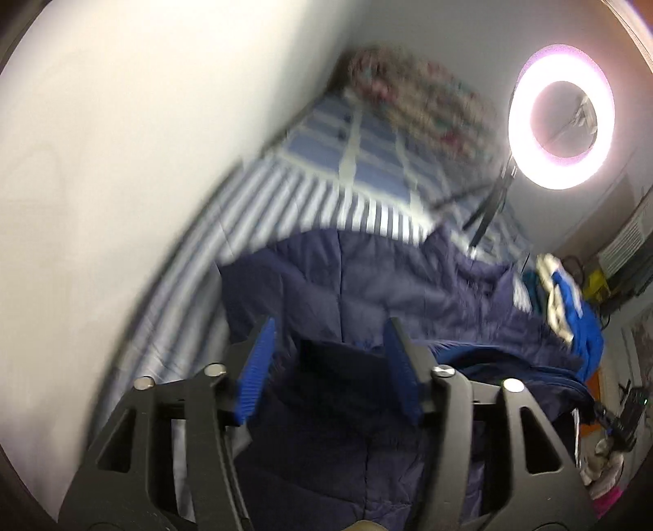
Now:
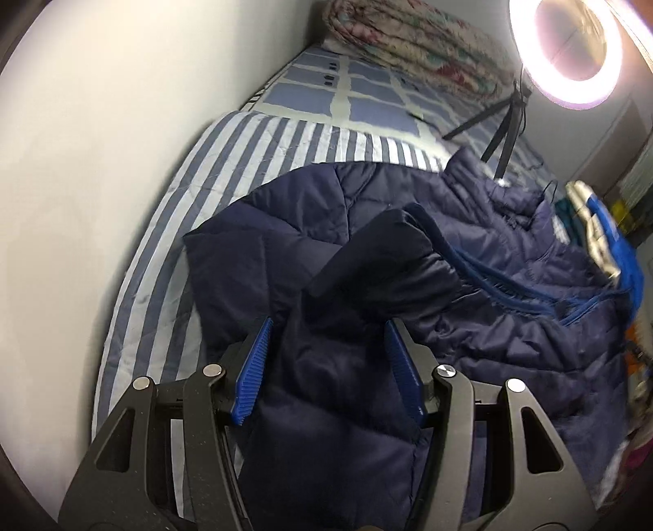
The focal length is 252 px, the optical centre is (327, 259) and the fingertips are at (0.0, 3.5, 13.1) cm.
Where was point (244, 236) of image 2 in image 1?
[267, 271]
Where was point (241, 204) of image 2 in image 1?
[265, 249]
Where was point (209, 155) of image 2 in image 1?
[240, 199]
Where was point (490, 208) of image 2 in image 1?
[455, 277]
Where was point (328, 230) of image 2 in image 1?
[326, 281]
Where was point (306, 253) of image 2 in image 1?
[311, 295]
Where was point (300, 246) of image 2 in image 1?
[307, 288]
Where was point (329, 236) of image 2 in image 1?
[327, 285]
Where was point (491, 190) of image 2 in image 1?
[461, 261]
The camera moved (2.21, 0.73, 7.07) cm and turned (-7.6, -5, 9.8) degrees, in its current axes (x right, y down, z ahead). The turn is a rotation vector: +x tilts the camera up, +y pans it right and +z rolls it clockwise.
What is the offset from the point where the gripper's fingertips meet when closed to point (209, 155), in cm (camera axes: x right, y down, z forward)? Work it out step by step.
Same point in image 1: (240, 199)
Lens distortion: too large to triangulate
Depth by eye ≈ 22.0 cm
Right of the camera ≈ -12.0 cm
Down from the camera ≈ -10.6 cm
From the fingertips = (right, down, depth) - fingertips = (-12.0, -10.6, 22.0) - (0.0, 3.5, 13.1) = (-12.0, -14.1, 8.9) cm
Would the fingertips close on that exact spot? no
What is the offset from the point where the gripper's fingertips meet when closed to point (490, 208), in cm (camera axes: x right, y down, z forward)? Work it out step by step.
Same point in image 1: (455, 277)
Lens distortion: too large to triangulate
Depth by eye ≈ 24.3 cm
Right of the camera ≈ 19.0 cm
Down from the camera ≈ -6.0 cm
From the fingertips = (right, down, depth) - fingertips = (19.0, -6.0, 24.3) - (0.0, 3.5, 13.1) = (19.0, -9.5, 11.2) cm
Would the fingertips close on that exact spot? no
